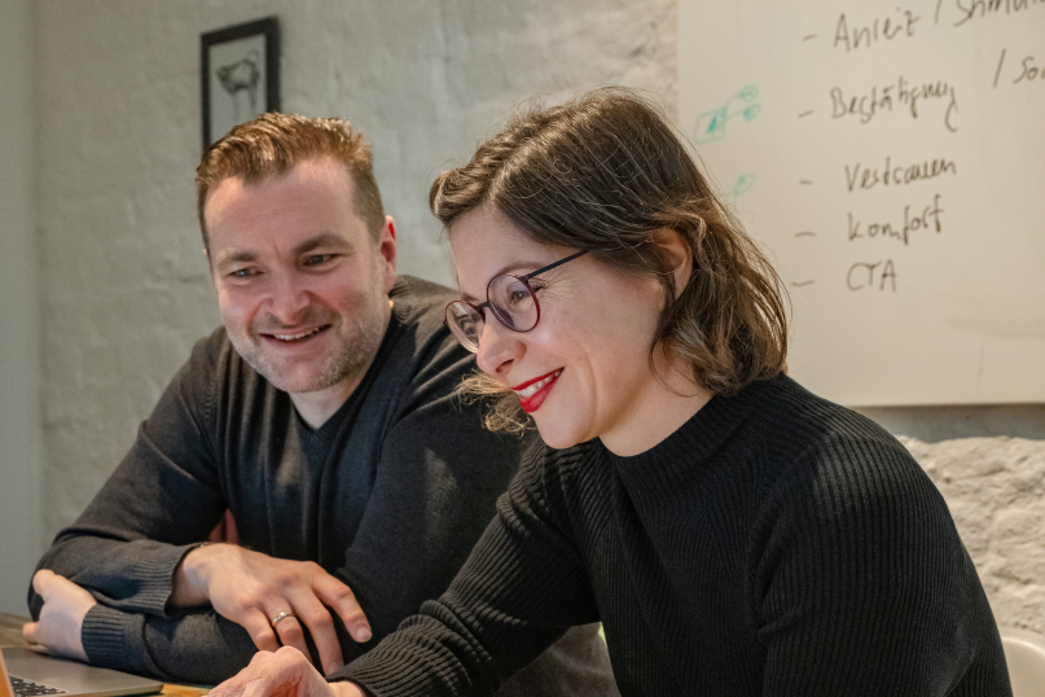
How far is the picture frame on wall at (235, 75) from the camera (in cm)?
352.0
